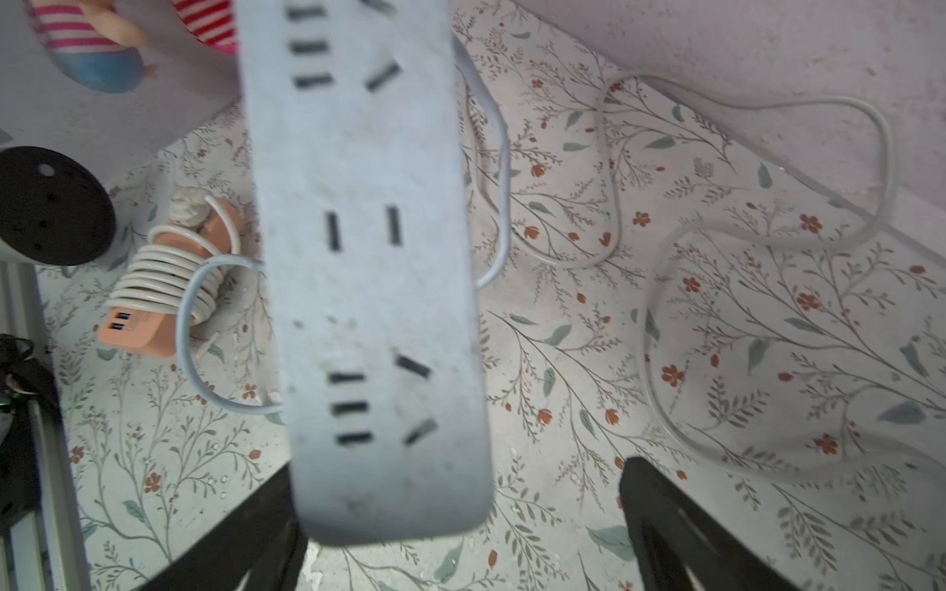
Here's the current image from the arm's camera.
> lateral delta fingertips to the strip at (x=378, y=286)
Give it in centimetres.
1.9 cm left
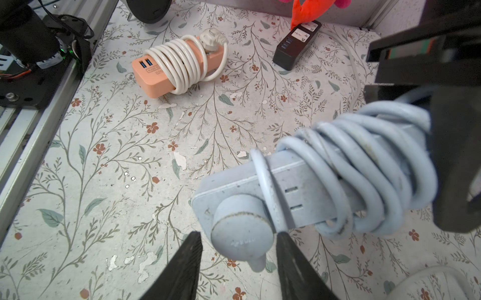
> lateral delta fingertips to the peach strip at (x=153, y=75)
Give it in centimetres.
13.0 cm left
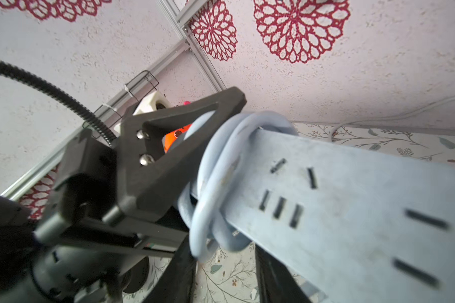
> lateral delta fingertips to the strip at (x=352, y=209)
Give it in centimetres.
3.7 cm right
